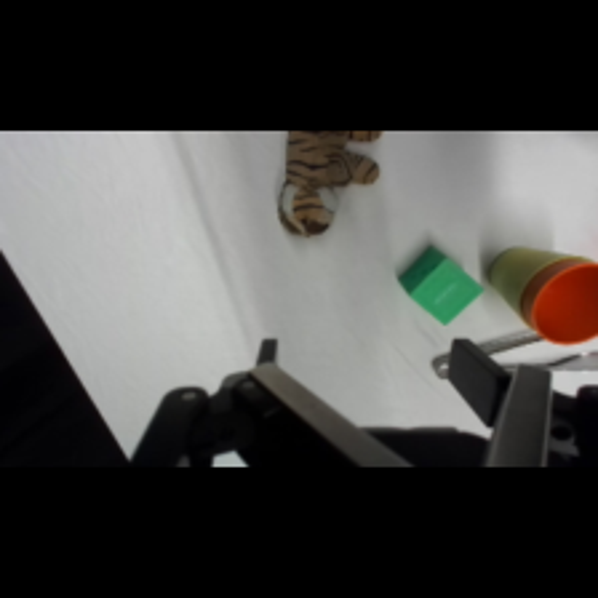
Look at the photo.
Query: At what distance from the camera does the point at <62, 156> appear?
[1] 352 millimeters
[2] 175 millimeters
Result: 1
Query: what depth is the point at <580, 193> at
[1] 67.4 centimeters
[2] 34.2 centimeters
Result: 2
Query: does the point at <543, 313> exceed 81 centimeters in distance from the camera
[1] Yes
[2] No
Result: 2
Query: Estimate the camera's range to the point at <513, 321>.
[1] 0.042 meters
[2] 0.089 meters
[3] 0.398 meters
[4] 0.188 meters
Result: 3
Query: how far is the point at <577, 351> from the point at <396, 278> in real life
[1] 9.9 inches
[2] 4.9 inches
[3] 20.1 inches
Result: 1
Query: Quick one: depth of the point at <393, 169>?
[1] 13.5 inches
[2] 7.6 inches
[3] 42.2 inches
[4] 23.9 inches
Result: 1
